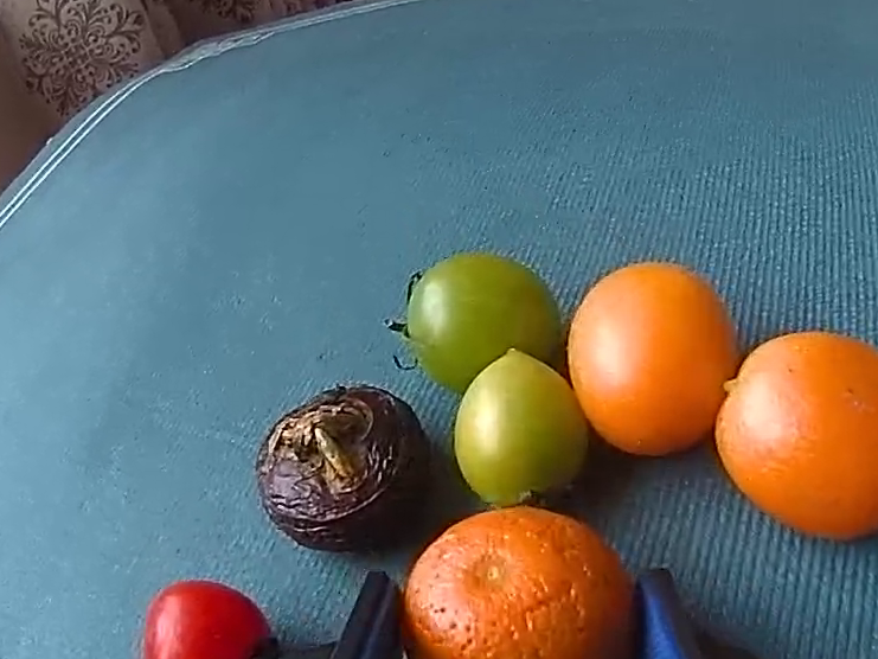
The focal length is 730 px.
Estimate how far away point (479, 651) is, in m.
0.107
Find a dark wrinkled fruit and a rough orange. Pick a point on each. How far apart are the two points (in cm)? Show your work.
Dark wrinkled fruit: pixel (343, 467), depth ≈ 14.6 cm
Rough orange: pixel (517, 619), depth ≈ 10.7 cm
Gap in the image plane ≈ 4.1 cm
Depth gap = 14.6 - 10.7 = 3.9 cm
Distance = √(gap in the image plane² + depth gap²) = √(4.1² + 3.9²) = 5.7 cm
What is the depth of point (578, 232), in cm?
21.3
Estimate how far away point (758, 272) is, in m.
0.187
